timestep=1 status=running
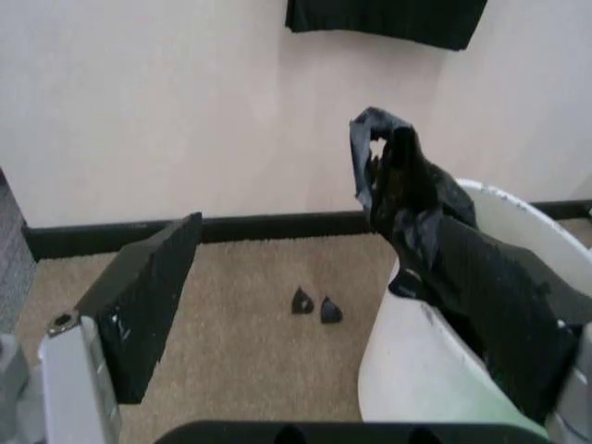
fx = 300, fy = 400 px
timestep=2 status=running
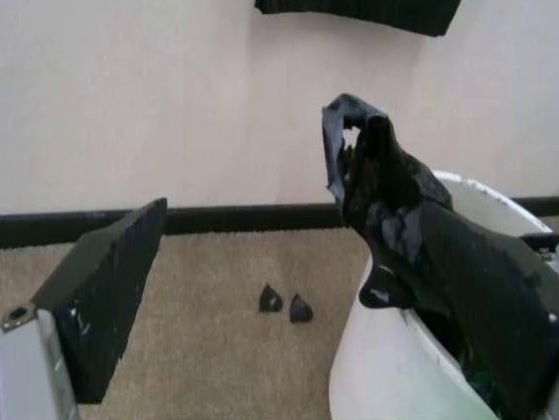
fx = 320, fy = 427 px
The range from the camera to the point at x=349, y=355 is 42.6 cm.
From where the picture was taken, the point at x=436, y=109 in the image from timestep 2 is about 66.4 cm away.
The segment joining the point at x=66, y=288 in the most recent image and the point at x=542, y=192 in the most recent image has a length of 114.9 cm.
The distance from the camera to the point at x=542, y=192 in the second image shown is 91.4 cm.
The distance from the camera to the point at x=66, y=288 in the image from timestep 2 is 7.3 cm.
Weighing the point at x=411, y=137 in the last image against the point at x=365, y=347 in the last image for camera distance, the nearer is the point at x=365, y=347 in the last image.
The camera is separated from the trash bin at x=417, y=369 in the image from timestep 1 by 33.2 cm.
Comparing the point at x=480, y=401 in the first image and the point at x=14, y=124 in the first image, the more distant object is the point at x=14, y=124 in the first image.
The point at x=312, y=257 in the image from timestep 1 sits 67.8 cm from the camera.
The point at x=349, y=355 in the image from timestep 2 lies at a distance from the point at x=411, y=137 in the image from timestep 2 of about 41.1 cm.
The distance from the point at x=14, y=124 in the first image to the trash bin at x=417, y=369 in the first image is 61.8 cm.
